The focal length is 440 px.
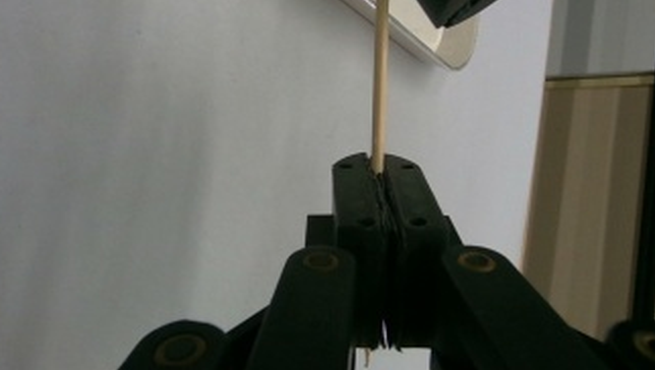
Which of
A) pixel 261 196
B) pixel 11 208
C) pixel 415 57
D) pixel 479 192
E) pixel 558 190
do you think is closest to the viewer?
pixel 11 208

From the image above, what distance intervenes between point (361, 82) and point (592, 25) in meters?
1.157

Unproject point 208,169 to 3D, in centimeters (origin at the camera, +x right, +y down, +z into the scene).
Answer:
(-3.5, -0.5, 13.3)

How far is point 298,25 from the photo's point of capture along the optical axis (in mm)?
156

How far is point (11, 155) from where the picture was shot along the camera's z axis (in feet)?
0.304

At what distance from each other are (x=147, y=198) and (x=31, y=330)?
0.038m

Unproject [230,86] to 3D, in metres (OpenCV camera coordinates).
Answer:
(-0.030, -0.031, 0.136)

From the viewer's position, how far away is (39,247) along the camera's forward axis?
0.099 m

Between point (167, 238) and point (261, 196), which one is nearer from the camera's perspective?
point (167, 238)

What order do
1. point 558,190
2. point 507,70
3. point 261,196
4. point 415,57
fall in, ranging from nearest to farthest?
1. point 261,196
2. point 415,57
3. point 507,70
4. point 558,190

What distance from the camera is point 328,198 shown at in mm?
181

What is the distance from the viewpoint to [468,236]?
0.307 meters

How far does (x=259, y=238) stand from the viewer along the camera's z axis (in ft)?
0.499

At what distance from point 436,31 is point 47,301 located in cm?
21.1

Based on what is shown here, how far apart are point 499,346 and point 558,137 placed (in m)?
1.115

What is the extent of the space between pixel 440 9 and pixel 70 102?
0.084m

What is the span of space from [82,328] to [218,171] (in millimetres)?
54

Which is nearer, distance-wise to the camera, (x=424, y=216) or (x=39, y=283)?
(x=424, y=216)

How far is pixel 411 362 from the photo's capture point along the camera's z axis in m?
0.257

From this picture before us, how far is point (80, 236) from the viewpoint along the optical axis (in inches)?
4.16

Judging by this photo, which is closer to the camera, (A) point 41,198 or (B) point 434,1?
(B) point 434,1

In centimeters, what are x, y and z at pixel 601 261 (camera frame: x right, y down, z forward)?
(57.9, 16.1, 92.9)

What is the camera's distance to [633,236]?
0.898m
